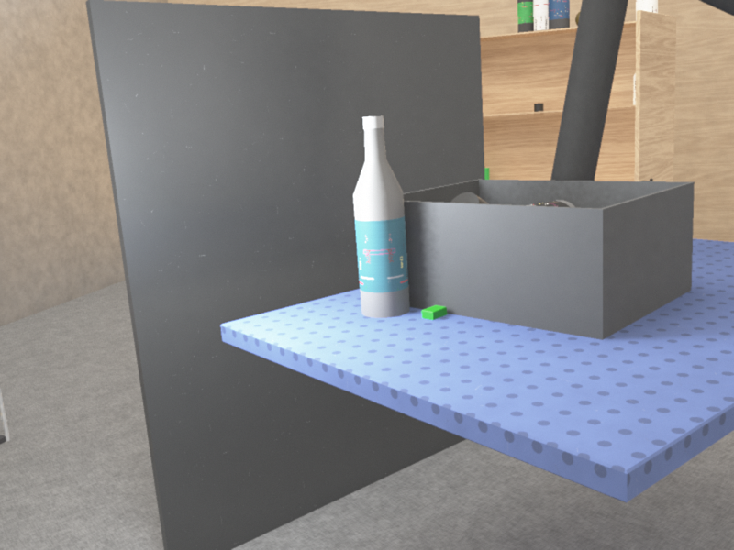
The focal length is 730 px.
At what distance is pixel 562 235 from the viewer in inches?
37.68

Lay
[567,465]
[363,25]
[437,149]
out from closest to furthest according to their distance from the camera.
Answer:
[567,465]
[363,25]
[437,149]

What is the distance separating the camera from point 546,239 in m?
0.97

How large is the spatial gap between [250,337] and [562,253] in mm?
461

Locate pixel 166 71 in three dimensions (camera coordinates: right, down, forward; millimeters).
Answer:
(-381, -388, 1393)

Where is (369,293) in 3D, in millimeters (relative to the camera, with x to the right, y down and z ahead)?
(4, 29, 1121)

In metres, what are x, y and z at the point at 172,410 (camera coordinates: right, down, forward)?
(-0.394, 0.275, 1.489)

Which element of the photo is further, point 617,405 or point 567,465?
point 617,405

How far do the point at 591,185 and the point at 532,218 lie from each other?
302mm

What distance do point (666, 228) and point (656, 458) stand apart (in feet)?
1.68

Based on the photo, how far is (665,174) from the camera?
260.1 cm

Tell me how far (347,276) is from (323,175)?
0.25m

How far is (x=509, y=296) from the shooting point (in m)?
1.03

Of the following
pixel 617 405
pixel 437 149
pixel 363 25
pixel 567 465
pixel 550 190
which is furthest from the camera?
pixel 437 149

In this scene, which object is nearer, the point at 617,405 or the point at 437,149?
the point at 617,405

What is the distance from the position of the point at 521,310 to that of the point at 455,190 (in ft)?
1.24

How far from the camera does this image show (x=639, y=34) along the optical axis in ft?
7.50

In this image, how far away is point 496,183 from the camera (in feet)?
4.47

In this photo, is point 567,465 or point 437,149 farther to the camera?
point 437,149

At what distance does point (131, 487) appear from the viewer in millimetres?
1937

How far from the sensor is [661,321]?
3.309 feet

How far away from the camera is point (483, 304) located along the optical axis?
1070 mm

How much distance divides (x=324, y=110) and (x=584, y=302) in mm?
875
